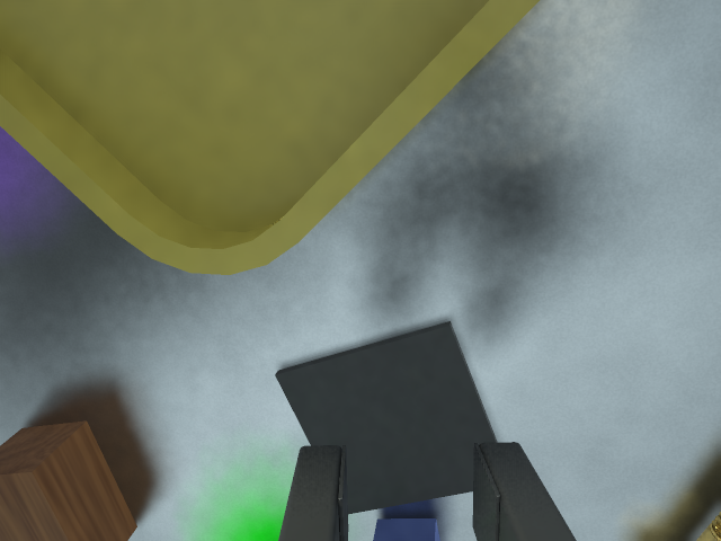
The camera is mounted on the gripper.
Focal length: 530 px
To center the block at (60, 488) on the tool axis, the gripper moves 12.3 centimeters to the left and 3.8 centimeters down.
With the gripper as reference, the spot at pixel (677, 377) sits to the right.
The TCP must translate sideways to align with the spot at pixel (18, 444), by 14.6 centimeters to the left.
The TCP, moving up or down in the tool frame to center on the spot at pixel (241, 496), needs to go 5.0 centimeters down.
